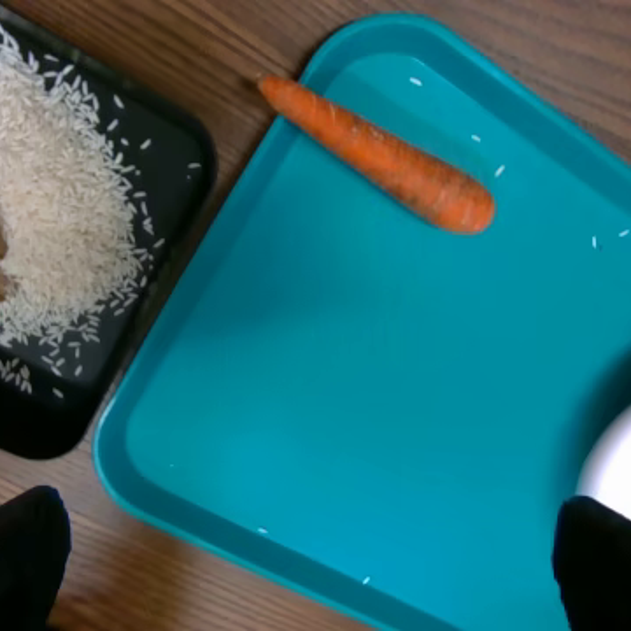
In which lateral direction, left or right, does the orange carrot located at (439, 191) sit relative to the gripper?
right

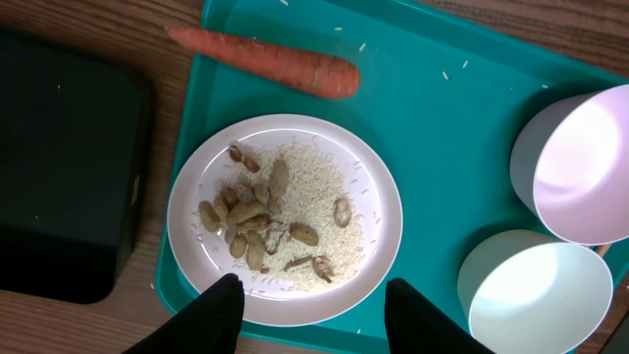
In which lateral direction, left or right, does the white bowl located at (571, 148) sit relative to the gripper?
right

